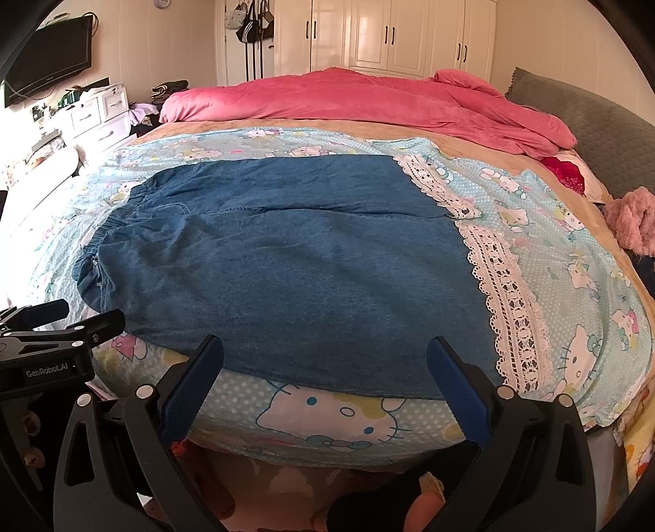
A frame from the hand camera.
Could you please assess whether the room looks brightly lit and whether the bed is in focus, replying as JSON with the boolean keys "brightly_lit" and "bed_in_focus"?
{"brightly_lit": true, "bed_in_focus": true}
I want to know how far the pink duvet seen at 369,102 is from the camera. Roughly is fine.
It's about 68 centimeters away.
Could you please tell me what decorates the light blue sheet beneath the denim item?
Cartoon cat characters and small dots
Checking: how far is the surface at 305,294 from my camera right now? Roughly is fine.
About 20 centimeters from the camera.
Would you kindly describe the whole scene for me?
A blue denim garment with lace trim lies spread on a bed covered with a light blue cartoon-print sheet, with a bright pink cover bunched up behind it. Black gripper parts frame the lower part of the view. Pale cupboards, a white chest of drawers and a wall-mounted screen are visible in the background.
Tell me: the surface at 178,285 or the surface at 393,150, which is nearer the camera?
Pretty sure it's the surface at 178,285.
